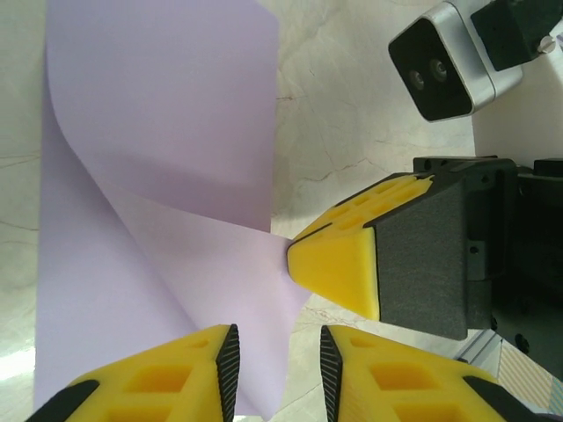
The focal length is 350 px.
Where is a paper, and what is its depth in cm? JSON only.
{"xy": [161, 100], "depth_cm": 13.8}
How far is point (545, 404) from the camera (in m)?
0.560
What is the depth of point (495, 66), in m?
0.120
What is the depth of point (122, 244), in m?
0.134
